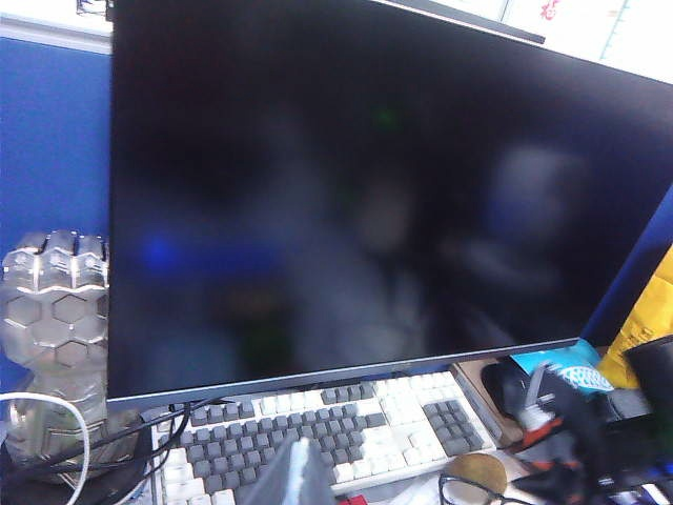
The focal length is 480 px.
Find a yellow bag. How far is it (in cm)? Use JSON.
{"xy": [648, 321], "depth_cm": 80.9}
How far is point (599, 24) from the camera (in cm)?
247.1
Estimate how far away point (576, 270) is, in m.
0.592
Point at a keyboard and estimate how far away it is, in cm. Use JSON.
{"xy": [380, 431], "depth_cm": 64.0}
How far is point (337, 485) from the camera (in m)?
0.566
